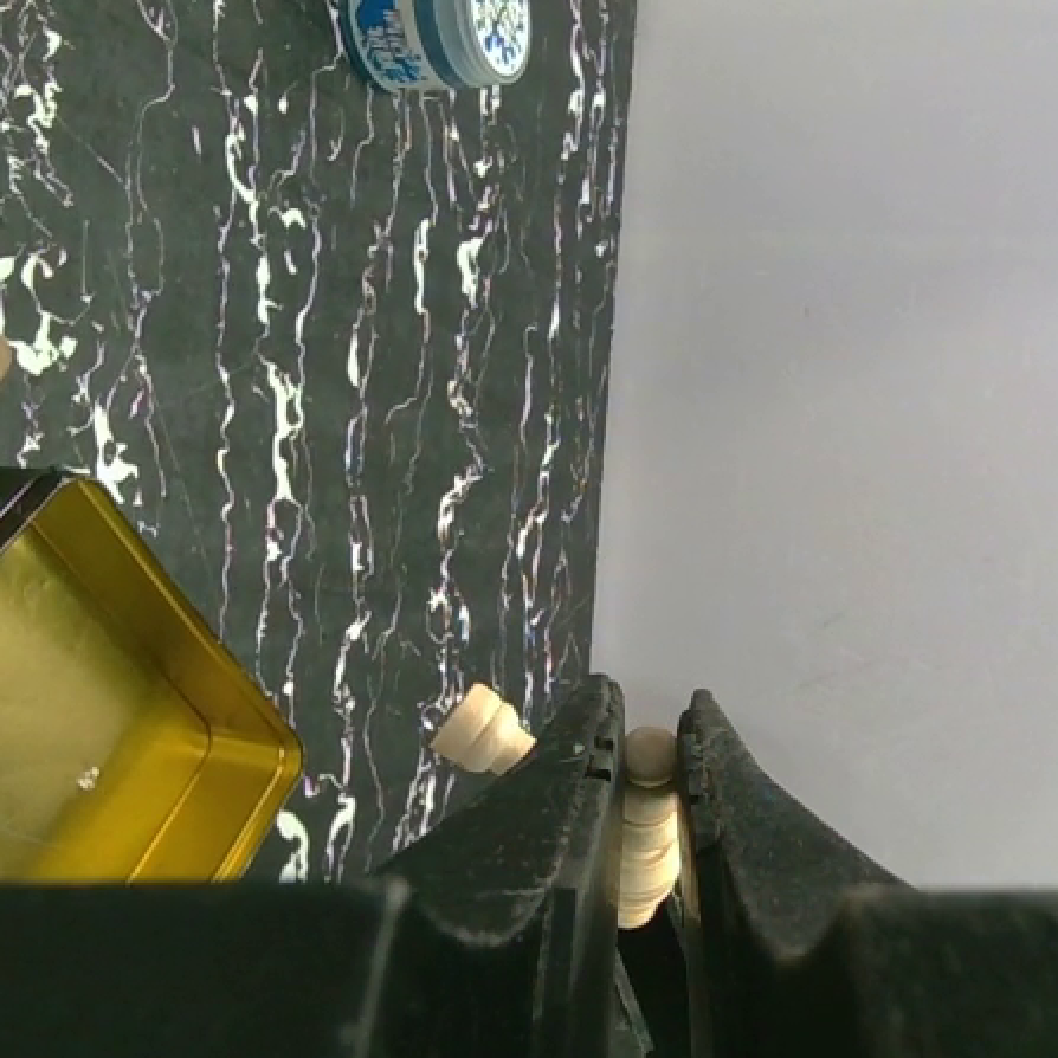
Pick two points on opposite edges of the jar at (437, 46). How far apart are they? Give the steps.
True span ≈ 8.5 cm
Opposite edges: (353, 46), (529, 46)
Span in the image = 529 - 353 = 176 px
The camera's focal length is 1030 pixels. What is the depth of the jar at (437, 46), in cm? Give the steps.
Depth = focal length · true span / span in the image = 1030 · 8.5 / 176 = 49.7 cm
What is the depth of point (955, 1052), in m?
0.030
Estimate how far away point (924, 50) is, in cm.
78.7
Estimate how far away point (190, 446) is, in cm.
42.3
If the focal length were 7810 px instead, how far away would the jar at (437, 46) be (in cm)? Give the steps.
Depth = focal length · true span / span in the image = 7810 · 8.5 / 176 = 377.2 cm
